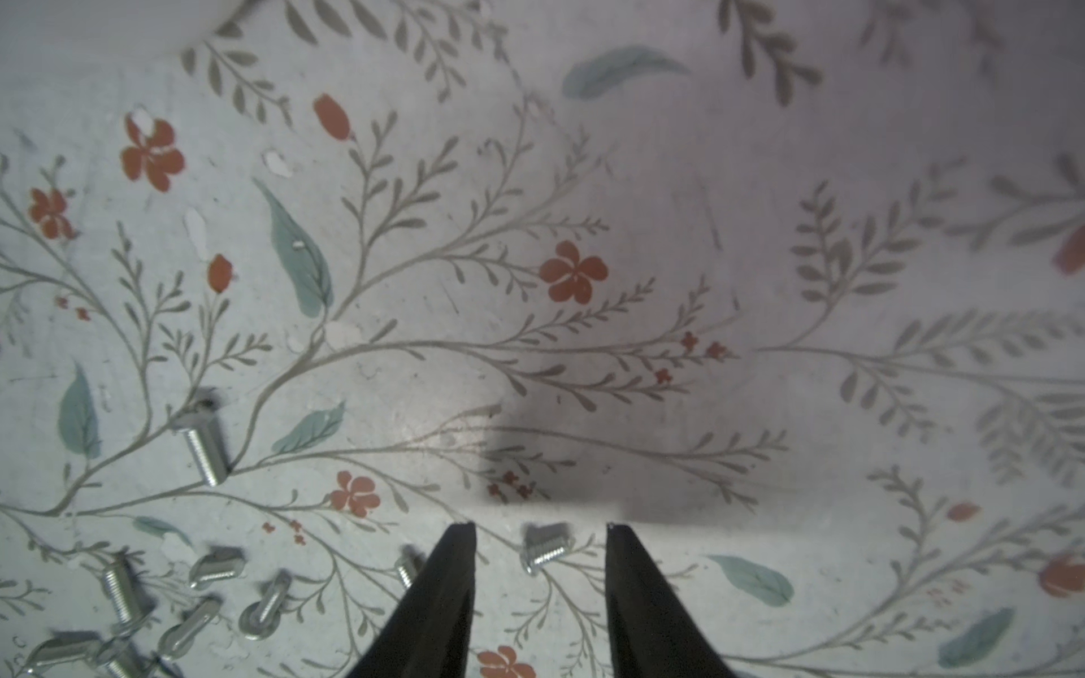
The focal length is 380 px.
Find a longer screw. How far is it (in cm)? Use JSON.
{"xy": [118, 587], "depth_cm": 13.0}
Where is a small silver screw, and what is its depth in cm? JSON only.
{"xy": [257, 622], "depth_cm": 12.2}
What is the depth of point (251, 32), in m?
0.082
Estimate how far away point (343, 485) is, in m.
0.113
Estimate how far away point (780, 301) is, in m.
0.085
